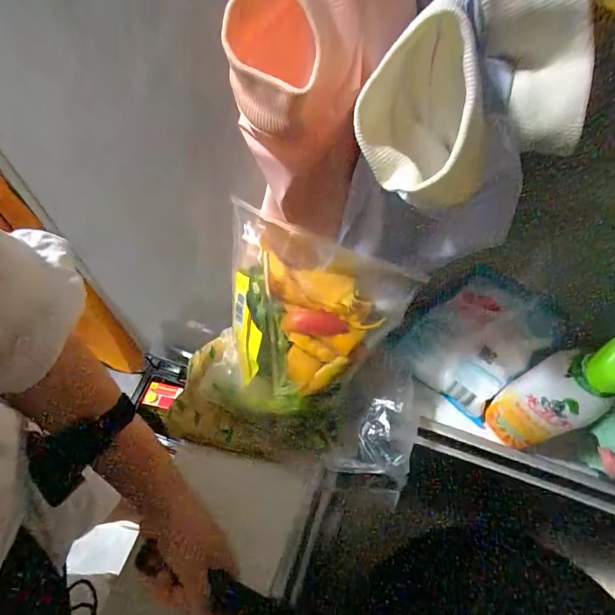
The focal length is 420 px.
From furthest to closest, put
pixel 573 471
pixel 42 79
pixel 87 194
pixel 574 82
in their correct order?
pixel 87 194
pixel 573 471
pixel 42 79
pixel 574 82

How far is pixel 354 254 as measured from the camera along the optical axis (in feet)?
1.280

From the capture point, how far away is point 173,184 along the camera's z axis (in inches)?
17.99

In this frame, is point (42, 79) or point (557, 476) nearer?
point (42, 79)

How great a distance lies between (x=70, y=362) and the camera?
0.366 m

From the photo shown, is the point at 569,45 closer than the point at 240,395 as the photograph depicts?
Yes

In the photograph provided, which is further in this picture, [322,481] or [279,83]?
[322,481]

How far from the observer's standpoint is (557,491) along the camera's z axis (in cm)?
46.8

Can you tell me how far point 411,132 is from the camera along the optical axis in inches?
10.90

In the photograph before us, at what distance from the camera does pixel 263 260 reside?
0.404m

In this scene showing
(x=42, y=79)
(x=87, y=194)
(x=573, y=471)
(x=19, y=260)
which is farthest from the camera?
(x=87, y=194)

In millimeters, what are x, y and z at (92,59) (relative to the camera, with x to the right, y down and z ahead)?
(-188, -217, 369)

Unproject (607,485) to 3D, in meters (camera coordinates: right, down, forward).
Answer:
(0.332, 0.197, 0.467)

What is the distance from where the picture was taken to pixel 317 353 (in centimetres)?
41.0

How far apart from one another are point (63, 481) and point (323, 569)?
0.918 feet

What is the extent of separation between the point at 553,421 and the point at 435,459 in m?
0.140

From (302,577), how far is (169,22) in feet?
1.692

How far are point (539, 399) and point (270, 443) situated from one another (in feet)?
0.918

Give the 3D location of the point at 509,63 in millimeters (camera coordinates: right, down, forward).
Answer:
(112, -136, 234)

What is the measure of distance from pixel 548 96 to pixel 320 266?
23.5 cm

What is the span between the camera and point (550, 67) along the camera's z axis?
23.4 cm

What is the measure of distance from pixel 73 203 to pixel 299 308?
0.367m

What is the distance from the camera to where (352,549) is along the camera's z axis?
46.3 cm
